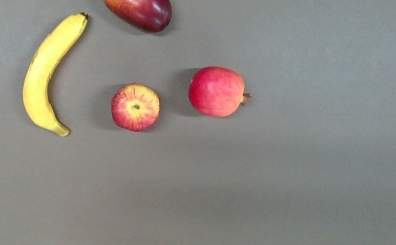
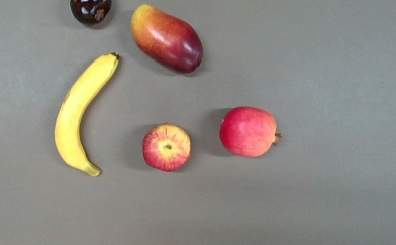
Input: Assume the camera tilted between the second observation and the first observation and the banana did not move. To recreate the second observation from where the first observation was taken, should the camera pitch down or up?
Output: up
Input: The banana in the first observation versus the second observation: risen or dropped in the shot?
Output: risen
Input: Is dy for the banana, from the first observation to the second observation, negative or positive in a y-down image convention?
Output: positive
